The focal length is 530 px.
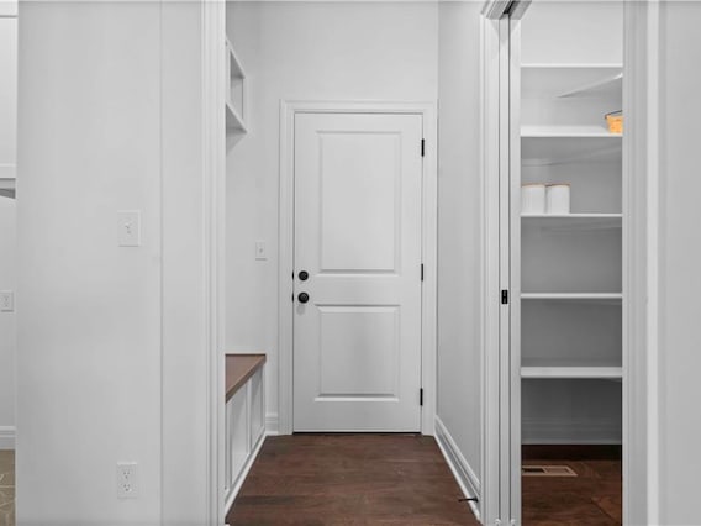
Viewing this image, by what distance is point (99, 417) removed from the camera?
1729mm

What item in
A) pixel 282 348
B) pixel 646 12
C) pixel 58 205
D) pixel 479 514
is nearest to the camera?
pixel 646 12

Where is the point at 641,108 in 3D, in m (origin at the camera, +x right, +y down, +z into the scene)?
(0.54, -0.29, 0.98)

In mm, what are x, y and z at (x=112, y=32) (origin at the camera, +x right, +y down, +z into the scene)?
(-768, -745, 1721)

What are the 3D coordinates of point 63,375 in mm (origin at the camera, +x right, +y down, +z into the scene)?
(-930, 366, 1726)

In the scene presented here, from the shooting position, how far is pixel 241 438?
2.78 meters

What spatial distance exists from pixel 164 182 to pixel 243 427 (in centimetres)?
156

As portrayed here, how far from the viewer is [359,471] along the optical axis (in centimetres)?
278

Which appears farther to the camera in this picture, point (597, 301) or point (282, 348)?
point (282, 348)

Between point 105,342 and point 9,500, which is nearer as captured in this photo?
point 105,342

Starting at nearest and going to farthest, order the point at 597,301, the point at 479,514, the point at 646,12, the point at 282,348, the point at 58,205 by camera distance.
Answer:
the point at 646,12, the point at 58,205, the point at 479,514, the point at 597,301, the point at 282,348

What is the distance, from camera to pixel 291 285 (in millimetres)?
3430

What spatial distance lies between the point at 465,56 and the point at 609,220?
1098 mm

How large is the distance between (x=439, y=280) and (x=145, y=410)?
203 centimetres

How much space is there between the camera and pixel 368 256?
345 centimetres

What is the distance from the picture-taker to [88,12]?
172 centimetres

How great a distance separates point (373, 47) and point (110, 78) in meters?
2.11

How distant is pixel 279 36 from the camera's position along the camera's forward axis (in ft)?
11.3

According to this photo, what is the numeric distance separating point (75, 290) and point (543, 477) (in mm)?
2279

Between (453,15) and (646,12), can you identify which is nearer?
(646,12)

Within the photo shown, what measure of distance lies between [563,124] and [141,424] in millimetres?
2615

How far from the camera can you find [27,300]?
1.73 metres

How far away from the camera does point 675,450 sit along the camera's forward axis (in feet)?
3.01
